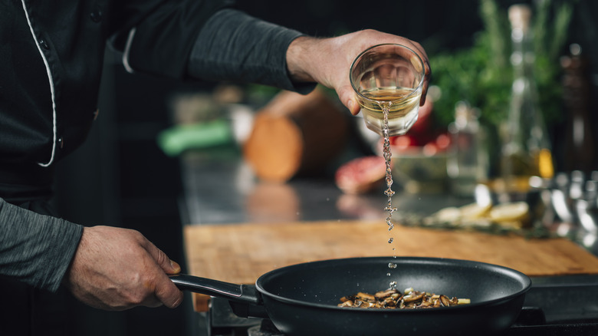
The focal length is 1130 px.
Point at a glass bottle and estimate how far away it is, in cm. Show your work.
Location: (524, 115)
Edge pixels: (522, 4), (525, 192)
Size in pixels = √((525 - 522)² + (192 - 4)²) = 188 px
Physical size ≈ 28.6 cm
Distance = focal length · physical size / size in pixels = 1130 · 28.6 / 188 = 171.9 cm
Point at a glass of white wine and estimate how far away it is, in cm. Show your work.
Location: (388, 87)
Edge pixels: (385, 44), (392, 136)
Size in pixels = √((392 - 385)² + (136 - 44)²) = 92 px
Physical size ≈ 9.4 cm
Distance = focal length · physical size / size in pixels = 1130 · 9.4 / 92 = 115.5 cm
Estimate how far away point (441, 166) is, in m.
1.88
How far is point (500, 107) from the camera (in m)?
1.80
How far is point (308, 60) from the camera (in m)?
1.25
